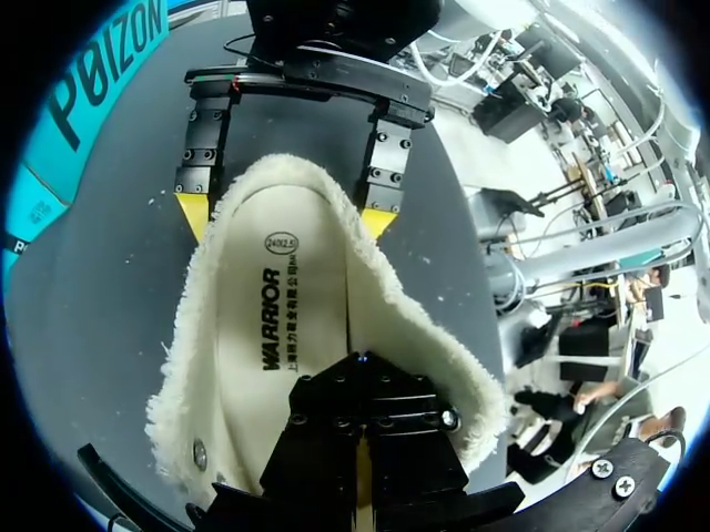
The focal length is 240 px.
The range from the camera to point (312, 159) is 16 cm.
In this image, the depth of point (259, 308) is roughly 10 cm.
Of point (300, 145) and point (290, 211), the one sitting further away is point (300, 145).
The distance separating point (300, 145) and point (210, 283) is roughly 13 cm.
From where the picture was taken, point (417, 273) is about 17 cm away.
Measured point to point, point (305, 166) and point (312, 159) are 6 cm apart.
